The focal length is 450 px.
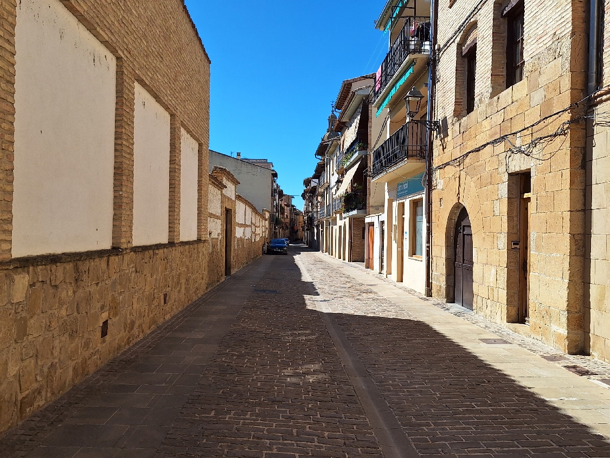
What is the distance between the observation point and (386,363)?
5.88 m

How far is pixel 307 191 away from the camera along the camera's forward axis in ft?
220

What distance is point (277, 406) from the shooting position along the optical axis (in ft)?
14.2

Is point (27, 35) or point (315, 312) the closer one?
point (27, 35)

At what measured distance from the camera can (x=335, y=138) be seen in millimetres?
36713

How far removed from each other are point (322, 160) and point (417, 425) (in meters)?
44.3

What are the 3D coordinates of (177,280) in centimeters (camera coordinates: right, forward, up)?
(-264, 930, -107)

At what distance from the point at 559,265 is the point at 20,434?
6.77 metres

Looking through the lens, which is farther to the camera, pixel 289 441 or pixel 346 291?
pixel 346 291

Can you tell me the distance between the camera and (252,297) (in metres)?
12.0

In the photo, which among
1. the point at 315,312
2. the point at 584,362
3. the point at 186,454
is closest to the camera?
the point at 186,454

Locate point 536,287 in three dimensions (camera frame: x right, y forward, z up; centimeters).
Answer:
(367, 716, -92)

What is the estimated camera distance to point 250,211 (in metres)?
27.6

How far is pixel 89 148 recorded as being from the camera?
5.40m

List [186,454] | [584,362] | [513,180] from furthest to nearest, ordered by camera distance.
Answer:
[513,180]
[584,362]
[186,454]

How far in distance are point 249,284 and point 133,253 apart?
28.3 ft

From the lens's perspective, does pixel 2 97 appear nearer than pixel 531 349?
Yes

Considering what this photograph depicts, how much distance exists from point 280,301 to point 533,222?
6.25 metres

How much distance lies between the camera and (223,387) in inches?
190

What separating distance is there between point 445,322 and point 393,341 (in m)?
2.10

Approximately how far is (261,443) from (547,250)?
17.7 ft

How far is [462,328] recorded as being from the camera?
26.8 ft

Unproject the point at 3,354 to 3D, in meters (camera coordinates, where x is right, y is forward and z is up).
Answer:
(-2.43, 3.61, -1.01)
